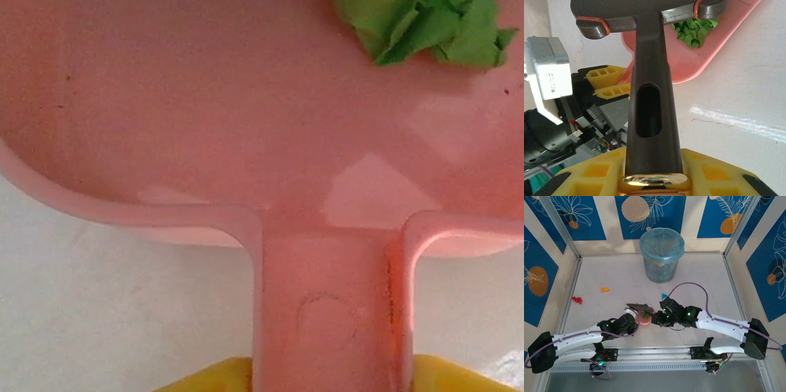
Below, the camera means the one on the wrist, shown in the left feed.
Q: Pick the farther one: the spot at pixel column 321, row 299 or the pink dustpan located at column 156, row 47.
A: The pink dustpan located at column 156, row 47.
Q: The spot at pixel column 523, row 162 — depth?
A: 133 millimeters.
Q: Depth reading at the spot at pixel column 338, row 303?
A: 86 millimeters.
Q: how far away is the spot at pixel column 40, row 267 from the camera in this shot
A: 132 millimeters.
Q: Give me the depth of the spot at pixel column 472, row 315.
A: 135 millimeters.
Q: distance from camera to the spot at pixel column 106, row 166?
A: 136 millimeters.
Q: Please compute the straight-line distance between the pink dustpan located at column 156, row 47 and the spot at pixel column 338, row 303.
A: 89 millimeters.
